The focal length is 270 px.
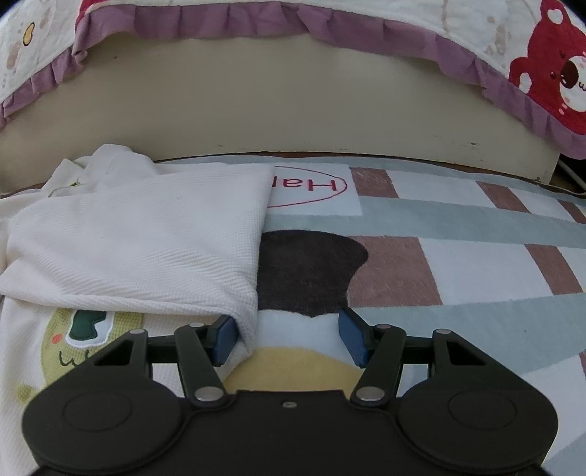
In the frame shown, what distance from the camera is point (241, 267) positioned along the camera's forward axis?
0.182 metres

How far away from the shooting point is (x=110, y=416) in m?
0.041

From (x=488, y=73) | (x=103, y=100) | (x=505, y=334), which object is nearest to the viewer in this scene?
(x=505, y=334)

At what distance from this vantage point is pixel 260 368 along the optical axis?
5.75 inches

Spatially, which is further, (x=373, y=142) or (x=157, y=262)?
(x=373, y=142)

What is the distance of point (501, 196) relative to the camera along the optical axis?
0.278m

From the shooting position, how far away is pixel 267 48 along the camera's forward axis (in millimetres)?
247

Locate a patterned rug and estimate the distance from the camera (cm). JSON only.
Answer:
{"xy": [439, 256], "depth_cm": 20.3}

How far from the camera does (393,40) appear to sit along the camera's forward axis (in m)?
0.218

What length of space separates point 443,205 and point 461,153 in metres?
0.138

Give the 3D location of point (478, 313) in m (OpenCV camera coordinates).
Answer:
(0.133, 0.043, 0.161)

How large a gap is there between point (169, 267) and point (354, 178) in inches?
8.49

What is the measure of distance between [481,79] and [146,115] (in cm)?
43.6

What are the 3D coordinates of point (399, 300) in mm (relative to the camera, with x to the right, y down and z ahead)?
(72, 31, 175)

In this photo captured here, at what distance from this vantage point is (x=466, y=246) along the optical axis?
0.211 meters

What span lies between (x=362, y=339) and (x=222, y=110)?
31.7 cm

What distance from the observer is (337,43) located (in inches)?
9.34

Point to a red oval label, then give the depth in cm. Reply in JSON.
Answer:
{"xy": [307, 188], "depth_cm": 27.5}

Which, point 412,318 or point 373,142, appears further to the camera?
point 373,142

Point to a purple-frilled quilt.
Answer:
(219, 18)
